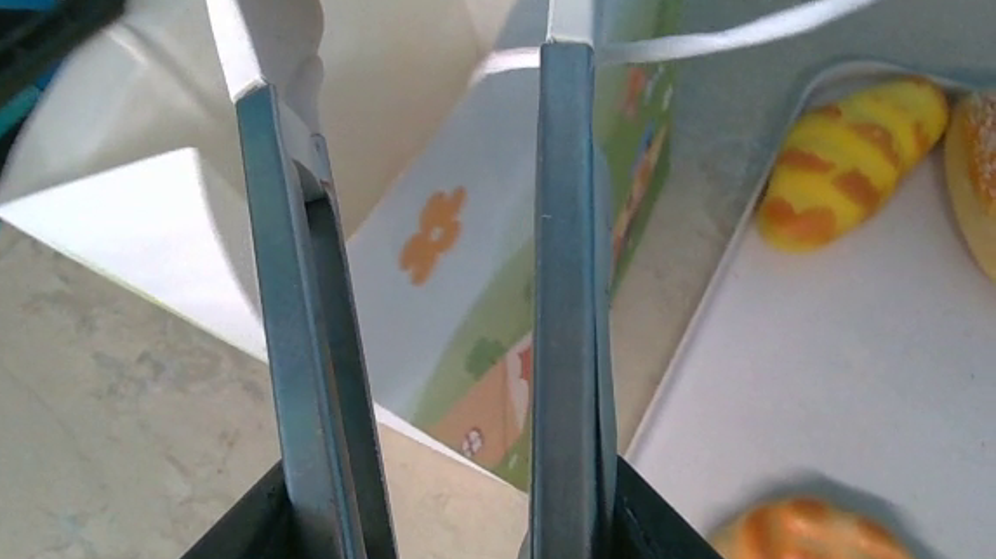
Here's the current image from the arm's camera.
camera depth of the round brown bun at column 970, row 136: 33.5 cm
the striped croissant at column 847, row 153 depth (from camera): 34.5 cm
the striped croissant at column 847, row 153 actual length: 12.3 cm
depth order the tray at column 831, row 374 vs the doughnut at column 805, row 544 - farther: the tray
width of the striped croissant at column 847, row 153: 6.0 cm
